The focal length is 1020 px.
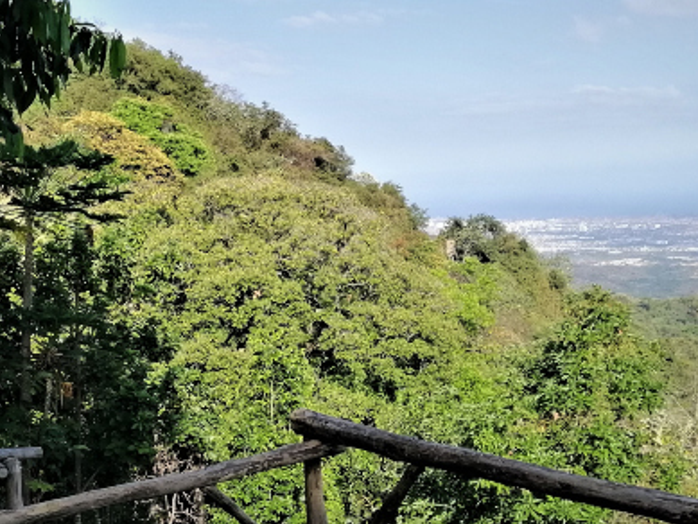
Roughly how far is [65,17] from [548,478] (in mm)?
1910

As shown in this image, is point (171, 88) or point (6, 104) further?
point (171, 88)

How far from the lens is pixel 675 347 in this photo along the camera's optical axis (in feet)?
103

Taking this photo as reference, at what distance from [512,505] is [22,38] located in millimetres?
10213

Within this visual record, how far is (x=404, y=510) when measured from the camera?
13558mm

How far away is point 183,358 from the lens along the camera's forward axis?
15.6 m

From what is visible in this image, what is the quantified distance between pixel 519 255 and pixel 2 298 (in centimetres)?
2697

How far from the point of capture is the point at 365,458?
1457 cm

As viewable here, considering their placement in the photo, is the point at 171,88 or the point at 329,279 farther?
the point at 171,88

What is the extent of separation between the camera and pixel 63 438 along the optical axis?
11396 mm

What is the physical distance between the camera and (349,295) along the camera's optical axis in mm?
18031

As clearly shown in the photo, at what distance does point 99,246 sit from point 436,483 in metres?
5.71

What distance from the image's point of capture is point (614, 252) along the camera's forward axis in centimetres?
5524

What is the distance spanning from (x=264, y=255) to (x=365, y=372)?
2.68 metres

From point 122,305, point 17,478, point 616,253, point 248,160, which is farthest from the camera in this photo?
point 616,253

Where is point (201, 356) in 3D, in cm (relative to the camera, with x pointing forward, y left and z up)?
(1577, 228, -146)

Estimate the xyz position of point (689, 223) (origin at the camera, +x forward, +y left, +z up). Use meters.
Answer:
(69.06, -22.40, 2.54)

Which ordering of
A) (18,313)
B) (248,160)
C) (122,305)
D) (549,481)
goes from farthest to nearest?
1. (248,160)
2. (122,305)
3. (18,313)
4. (549,481)

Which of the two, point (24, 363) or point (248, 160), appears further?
point (248, 160)

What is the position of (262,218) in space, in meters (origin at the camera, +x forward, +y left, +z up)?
(17.80, 1.51, 0.77)

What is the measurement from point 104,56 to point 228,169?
86.7 ft

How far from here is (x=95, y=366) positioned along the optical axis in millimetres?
12639

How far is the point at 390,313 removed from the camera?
58.5 ft
